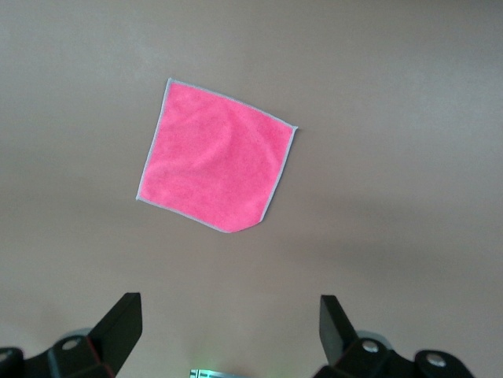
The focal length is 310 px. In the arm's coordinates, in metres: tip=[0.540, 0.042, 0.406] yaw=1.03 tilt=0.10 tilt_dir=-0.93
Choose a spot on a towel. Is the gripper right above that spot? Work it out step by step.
Towel: pixel (217, 157)
Going straight down, the gripper lands at: (254, 175)
Gap right in the picture ≈ -0.066 m
Gap up in the picture ≈ 0.035 m
Picture right, in the arm's axes = (cos(yaw), sin(yaw)) = (cos(1.03), sin(1.03)) = (0.515, 0.857)
Picture up, in the arm's axes = (-sin(yaw), cos(yaw)) = (-0.857, 0.515)
Move = gap right × picture right + gap up × picture up = -0.066 × (0.515, 0.857) + 0.035 × (-0.857, 0.515) = (-0.064, -0.039) m
Target = tip + move = (0.540, 0.042) + (-0.064, -0.039) = (0.476, 0.003) m
Distance to move = √((-0.064)² + (-0.039)²) = 0.075 m
Lined up (within 0.02 m)? 0.075 ≥ 0.02, so no
